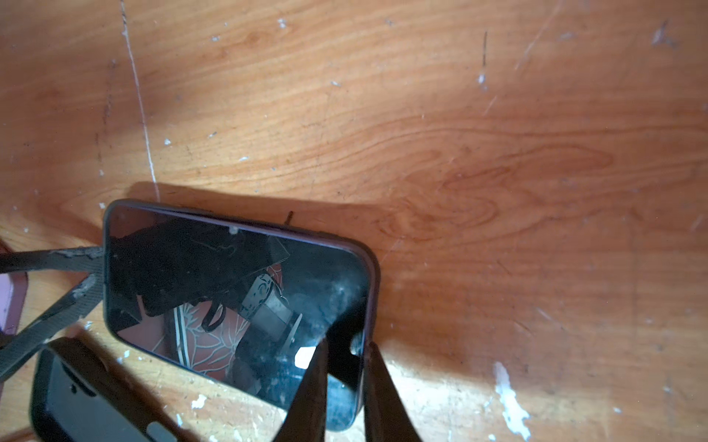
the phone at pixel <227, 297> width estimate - 3 in
